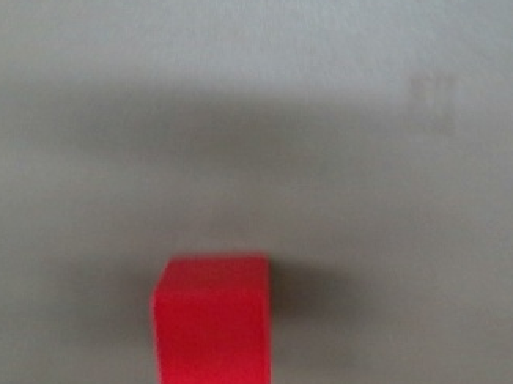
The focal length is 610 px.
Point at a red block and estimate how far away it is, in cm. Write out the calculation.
Location: (213, 298)
Opposite edges: (155, 329), (269, 326)
Apparent size = √((269 − 155)² + (329 − 326)²) = 114 px
Real size ≈ 4.7 cm
Depth = focal length × real size / apparent size = 610 × 4.7 / 114 = 25.1 cm
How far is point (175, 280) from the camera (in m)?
0.27
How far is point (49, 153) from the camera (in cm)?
28.8
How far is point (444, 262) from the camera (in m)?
0.30
